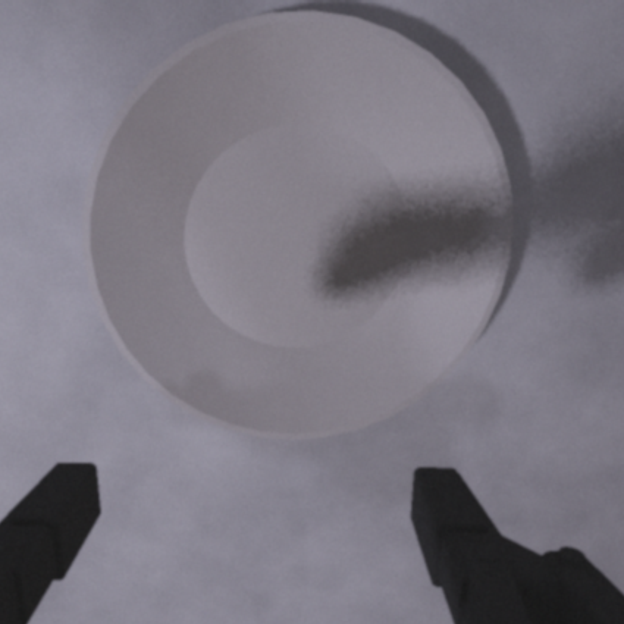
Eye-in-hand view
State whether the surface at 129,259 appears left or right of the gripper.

Left.

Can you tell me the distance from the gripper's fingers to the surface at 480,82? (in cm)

Approximately 18.5 centimeters.

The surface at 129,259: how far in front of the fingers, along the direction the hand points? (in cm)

Approximately 10.9 centimeters.

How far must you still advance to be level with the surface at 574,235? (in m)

Approximately 0.138 meters.

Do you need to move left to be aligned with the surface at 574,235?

No.

